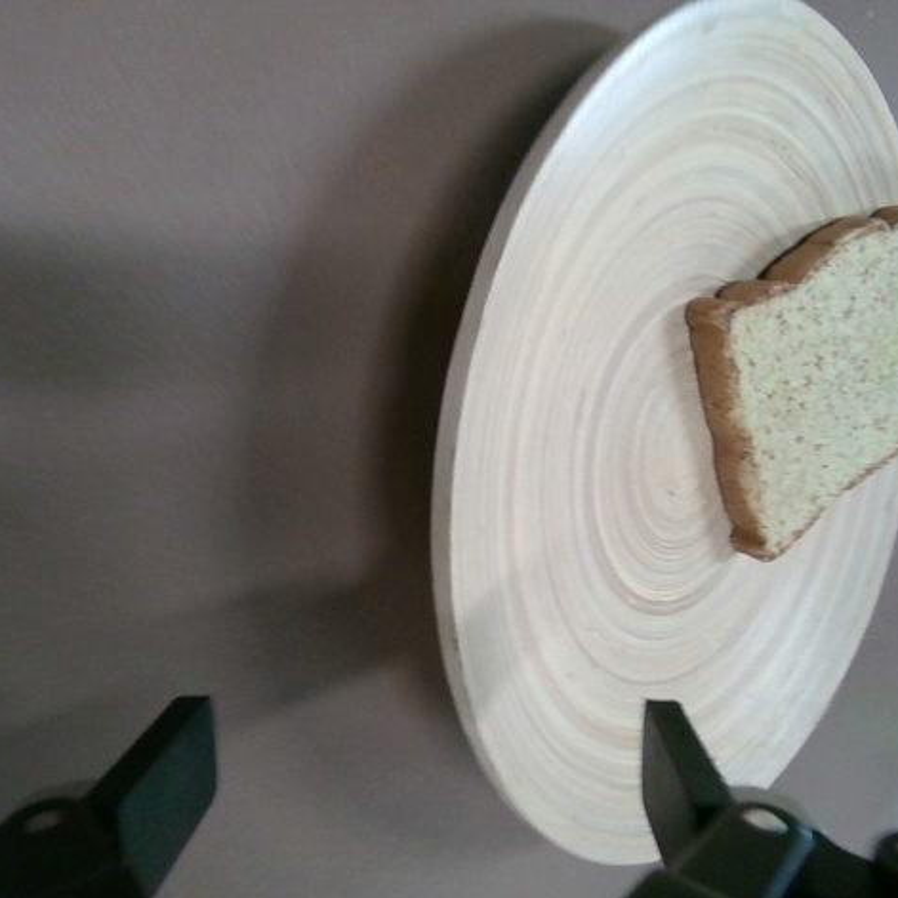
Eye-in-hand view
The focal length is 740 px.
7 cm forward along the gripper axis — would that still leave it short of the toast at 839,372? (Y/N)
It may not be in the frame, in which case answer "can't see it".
Y.
